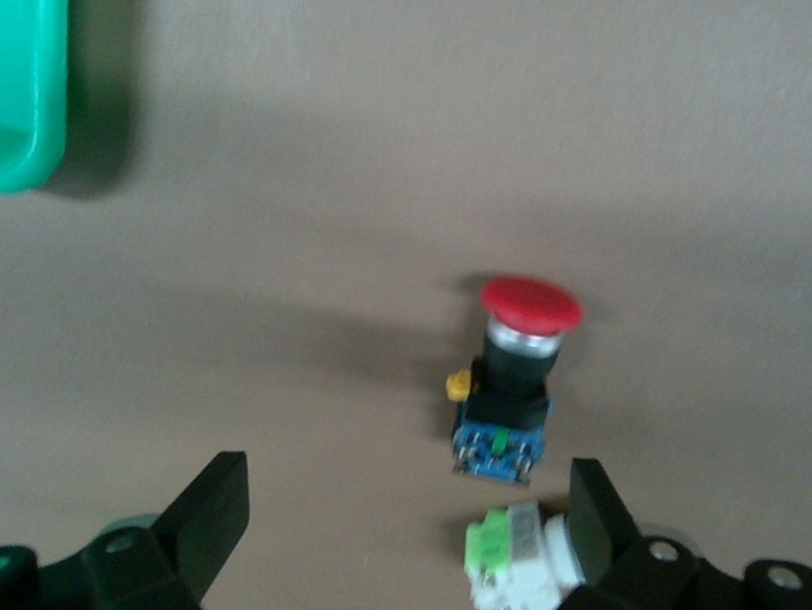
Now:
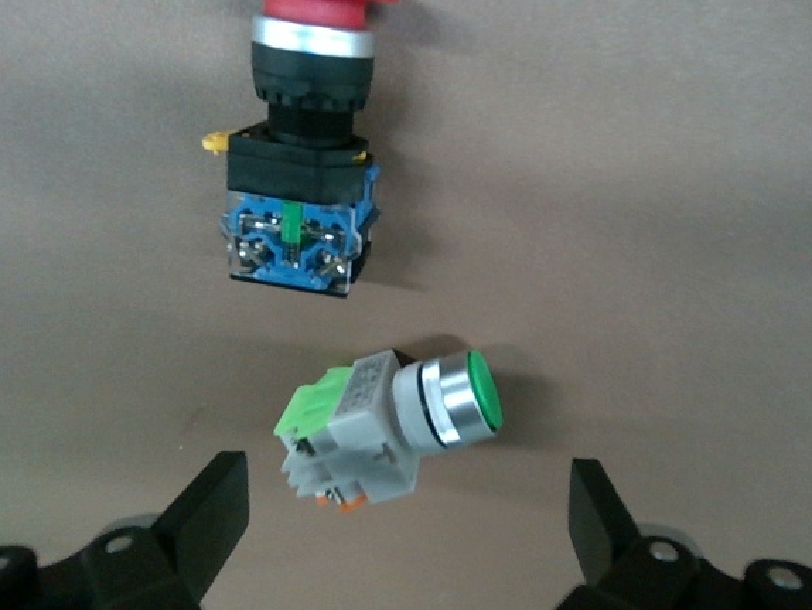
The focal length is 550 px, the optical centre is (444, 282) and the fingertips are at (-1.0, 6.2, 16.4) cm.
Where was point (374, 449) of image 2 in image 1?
[539, 584]
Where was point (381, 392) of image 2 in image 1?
[541, 543]
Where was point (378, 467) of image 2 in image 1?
[540, 595]
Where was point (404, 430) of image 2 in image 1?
[557, 571]
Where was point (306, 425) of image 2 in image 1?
[490, 563]
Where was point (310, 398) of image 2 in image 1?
[483, 537]
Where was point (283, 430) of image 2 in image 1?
[471, 563]
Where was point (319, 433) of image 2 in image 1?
[503, 573]
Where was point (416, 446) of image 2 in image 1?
[565, 581]
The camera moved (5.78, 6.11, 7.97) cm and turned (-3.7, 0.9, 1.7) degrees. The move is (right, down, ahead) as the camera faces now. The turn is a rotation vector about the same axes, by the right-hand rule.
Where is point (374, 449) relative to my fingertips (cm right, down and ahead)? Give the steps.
In image 1: (539, 584)
Lens distortion: small
With the camera's turn undone = (539, 584) rotated by (3.7, -0.9, -1.7) degrees = (535, 536)
Shift in x = 535 - 374 = 161 px
Pixels from centre = 535 - 444 = 91 px
Depth = (focal length · move right - pixels from centre · move ahead) / shift = (550 · 5.78 - 91 · 7.97) / 161 = (3179 - 725.27) / 161 = 2453.73 / 161 = 15.2 cm
Right of the camera = (x - centre x) · depth / focal length = (374 - 444) · 15.2 / 550 = -1.9 cm
Down from the camera = (y - centre y) · depth / focal length = (449 - 282) · 15.2 / 550 = 4.6 cm
Offset = (right, down, depth) - fingertips = (-1.9, 4.6, 15.2) - (-1.0, 6.2, 16.4) = (-0.9, -1.6, -1.2) cm
Is that point where the fingertips would close? maybe
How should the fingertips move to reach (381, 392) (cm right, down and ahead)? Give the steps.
In image 1: (541, 543)
Lens distortion: small
With the camera's turn undone = (541, 543) rotated by (3.7, -0.9, -1.7) degrees = (537, 497)
Shift in x = 537 - 381 = 156 px
Pixels from centre = 537 - 444 = 93 px
Depth = (focal length · move right - pixels from centre · move ahead) / shift = (550 · 5.78 - 93 · 7.97) / 156 = (3179 - 741.21) / 156 = 2437.79 / 156 = 15.6 cm
Right of the camera = (x - centre x) · depth / focal length = (381 - 444) · 15.6 / 550 = -1.8 cm
Down from the camera = (y - centre y) · depth / focal length = (392 - 282) · 15.6 / 550 = 3.1 cm
Offset = (right, down, depth) - fingertips = (-1.8, 3.1, 15.6) - (-1.0, 6.2, 16.4) = (-0.8, -3.1, -0.8) cm
Is that point where the fingertips would close? no
